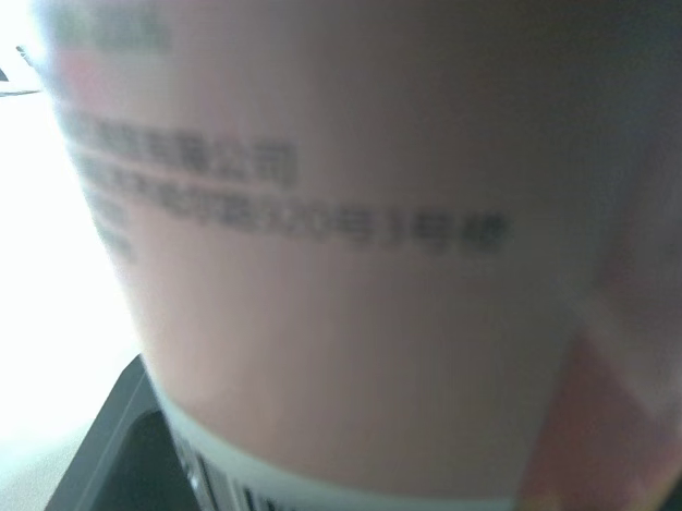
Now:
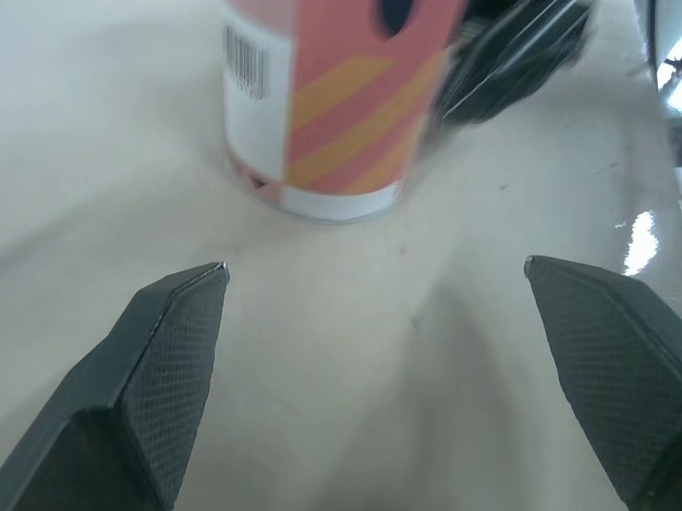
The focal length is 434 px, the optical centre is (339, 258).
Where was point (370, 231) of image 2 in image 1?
out of view
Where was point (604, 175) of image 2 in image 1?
out of view
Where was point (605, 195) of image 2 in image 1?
out of view
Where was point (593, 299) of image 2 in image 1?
out of view
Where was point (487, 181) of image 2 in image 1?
out of view
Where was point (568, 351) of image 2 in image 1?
out of view
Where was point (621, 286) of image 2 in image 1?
out of view
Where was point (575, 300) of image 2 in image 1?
out of view
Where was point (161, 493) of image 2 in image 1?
on the gripper
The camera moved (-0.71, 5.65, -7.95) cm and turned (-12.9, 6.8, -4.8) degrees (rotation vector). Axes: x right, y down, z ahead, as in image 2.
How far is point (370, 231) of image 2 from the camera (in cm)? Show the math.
Match in image 1: out of view, so can't triangulate
Depth by eye ≈ 14.1 cm
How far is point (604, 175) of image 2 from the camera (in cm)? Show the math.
Match in image 1: out of view, so can't triangulate
Depth by eye ≈ 18.2 cm
